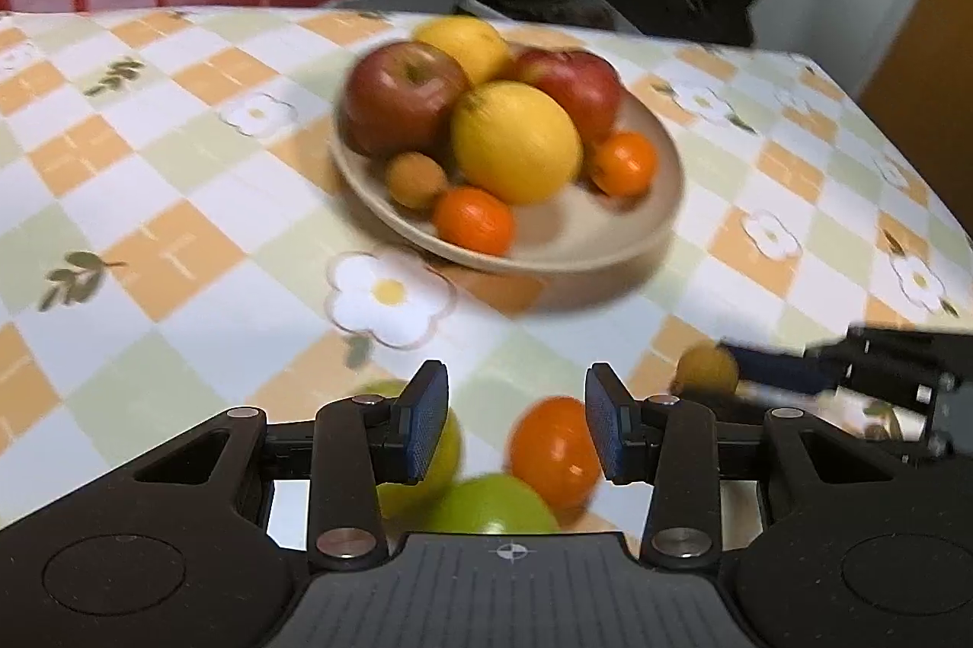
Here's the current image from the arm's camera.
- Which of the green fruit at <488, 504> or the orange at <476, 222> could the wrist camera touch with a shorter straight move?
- the green fruit
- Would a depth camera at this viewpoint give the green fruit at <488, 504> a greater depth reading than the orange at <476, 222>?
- no
